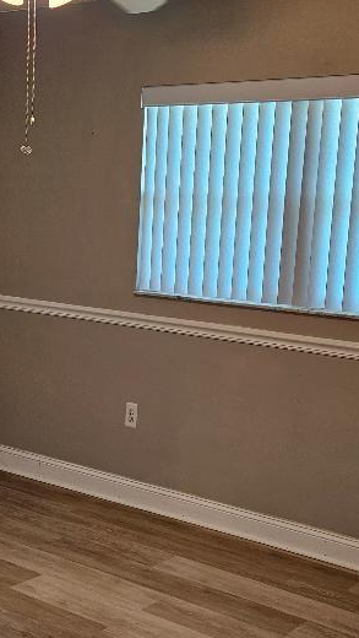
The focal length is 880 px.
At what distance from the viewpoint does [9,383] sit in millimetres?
4368

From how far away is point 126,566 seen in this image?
3.23 meters

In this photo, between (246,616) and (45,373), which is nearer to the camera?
(246,616)

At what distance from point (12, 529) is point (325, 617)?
1.35m

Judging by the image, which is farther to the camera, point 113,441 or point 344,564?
point 113,441

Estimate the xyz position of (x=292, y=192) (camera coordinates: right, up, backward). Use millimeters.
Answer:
(434, 485, -3418)

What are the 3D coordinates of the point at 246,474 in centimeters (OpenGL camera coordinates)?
(28, -64, -360)

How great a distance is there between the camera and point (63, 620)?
2759 mm

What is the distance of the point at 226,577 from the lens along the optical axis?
3.19 meters

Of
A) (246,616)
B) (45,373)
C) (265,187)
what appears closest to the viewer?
(246,616)

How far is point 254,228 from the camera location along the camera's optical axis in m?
3.53

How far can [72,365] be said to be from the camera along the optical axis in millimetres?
4112

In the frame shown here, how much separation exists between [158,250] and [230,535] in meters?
1.25

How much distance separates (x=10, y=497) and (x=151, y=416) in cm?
75

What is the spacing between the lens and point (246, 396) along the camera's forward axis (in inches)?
141

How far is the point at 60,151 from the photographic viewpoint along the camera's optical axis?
4.08 meters

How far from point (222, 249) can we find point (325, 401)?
758 mm

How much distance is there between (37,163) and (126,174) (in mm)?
533

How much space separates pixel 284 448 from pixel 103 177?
1.45 meters

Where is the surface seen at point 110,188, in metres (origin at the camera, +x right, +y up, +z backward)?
(-0.30, 0.57, -3.92)

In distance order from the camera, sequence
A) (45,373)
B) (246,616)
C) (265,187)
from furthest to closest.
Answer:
(45,373)
(265,187)
(246,616)

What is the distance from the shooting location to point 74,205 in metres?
4.05

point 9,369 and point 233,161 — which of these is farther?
point 9,369
